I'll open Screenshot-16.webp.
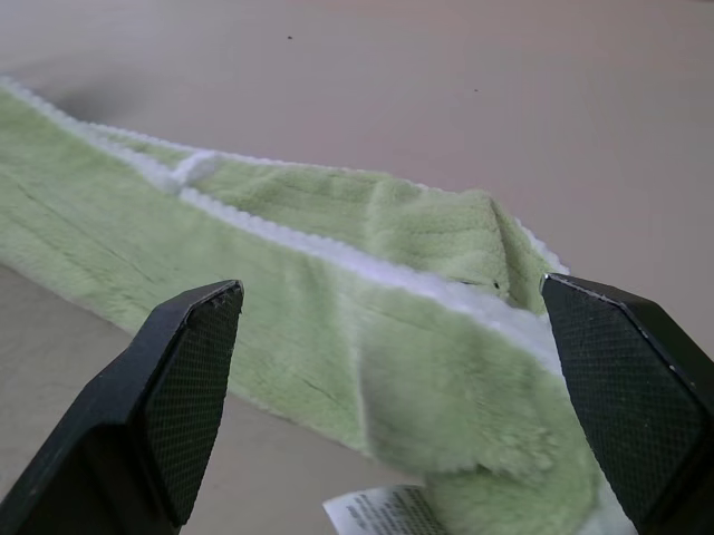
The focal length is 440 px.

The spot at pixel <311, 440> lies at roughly 15.4 cm from the camera.
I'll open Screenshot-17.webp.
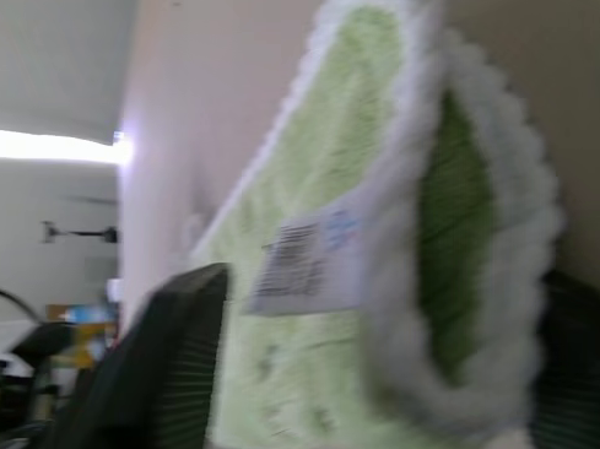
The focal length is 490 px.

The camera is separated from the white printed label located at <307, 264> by 10.2 cm.
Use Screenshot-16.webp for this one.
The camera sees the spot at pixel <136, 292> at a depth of 20.4 cm.
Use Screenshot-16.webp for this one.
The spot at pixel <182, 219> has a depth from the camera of 22.7 cm.
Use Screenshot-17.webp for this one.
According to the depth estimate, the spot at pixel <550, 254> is 7.7 cm from the camera.
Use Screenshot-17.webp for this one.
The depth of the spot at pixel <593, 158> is 7.8 cm.
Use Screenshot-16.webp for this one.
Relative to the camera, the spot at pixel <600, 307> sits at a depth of 7.9 cm.
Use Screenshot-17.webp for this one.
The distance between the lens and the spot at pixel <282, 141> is 16.1 cm.
